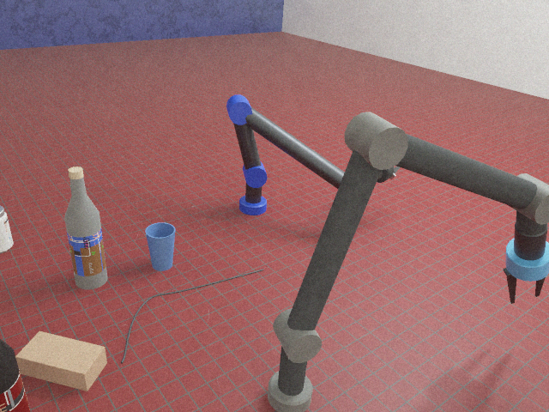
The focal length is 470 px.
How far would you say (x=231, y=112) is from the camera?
1.32 m

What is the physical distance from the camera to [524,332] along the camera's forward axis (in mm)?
1110

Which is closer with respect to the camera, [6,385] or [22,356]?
[6,385]

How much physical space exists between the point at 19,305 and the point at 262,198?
75.7 centimetres

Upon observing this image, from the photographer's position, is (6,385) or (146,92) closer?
(6,385)

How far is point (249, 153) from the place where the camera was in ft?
4.61

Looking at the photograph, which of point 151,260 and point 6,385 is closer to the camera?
point 6,385

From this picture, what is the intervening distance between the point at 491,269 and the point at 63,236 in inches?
47.28

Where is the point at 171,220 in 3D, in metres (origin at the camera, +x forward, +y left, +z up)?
(1.436, 0.315, -0.043)

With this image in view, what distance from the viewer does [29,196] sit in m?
1.50

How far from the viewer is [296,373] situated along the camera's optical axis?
0.83 metres

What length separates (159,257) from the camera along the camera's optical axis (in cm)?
118.4

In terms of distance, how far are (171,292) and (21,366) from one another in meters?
0.35

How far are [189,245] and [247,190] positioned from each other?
0.27 meters

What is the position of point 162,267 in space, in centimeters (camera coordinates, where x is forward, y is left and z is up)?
(120.4, 28.8, -15.8)

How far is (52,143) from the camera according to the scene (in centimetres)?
189.4

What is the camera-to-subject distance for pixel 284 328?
2.645ft
